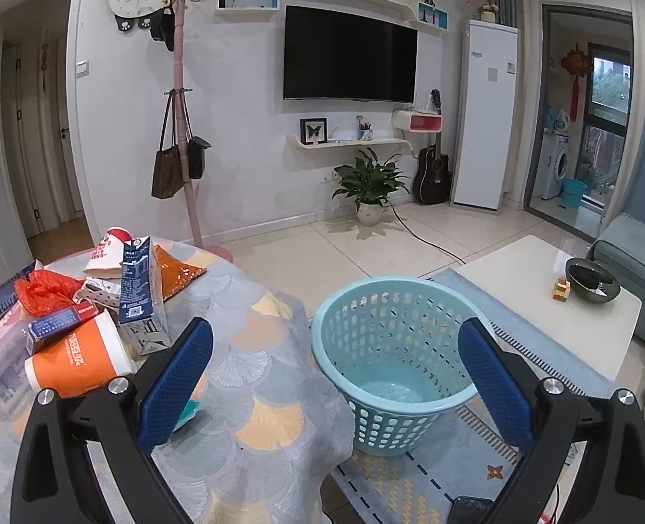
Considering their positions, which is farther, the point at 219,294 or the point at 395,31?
the point at 395,31

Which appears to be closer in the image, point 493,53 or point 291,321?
point 291,321

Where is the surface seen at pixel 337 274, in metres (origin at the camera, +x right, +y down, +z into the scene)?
(0.082, 0.066, 1.669)

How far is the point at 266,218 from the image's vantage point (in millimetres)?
2042

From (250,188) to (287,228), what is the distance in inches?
15.99

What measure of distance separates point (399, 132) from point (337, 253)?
3.805 feet

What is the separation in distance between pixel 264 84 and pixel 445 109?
1.633 meters

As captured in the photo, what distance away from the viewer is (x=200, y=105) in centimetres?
148.1

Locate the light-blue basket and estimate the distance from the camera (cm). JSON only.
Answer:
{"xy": [394, 353], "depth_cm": 57.7}

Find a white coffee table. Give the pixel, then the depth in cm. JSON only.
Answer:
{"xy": [547, 302], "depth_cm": 79.4}

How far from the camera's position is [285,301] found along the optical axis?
36.7cm

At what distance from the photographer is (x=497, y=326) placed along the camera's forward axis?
28.91 inches

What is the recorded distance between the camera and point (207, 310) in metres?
0.320

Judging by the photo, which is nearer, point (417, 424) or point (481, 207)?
point (417, 424)

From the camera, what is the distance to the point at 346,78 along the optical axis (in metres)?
1.741

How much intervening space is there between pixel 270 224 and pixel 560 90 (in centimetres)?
396.9

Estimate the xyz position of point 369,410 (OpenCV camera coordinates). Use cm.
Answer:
(5.7, 19.0, 34.9)

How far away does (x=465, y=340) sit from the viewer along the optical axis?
101 mm

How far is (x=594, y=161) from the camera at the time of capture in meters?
2.558
